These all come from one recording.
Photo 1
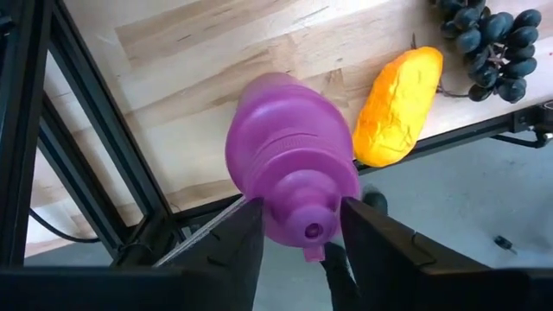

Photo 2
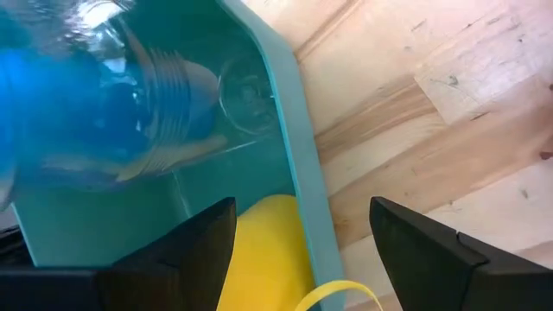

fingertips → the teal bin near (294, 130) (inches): 1.7
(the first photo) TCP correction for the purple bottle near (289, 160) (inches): 0.2 left / 0.7 up
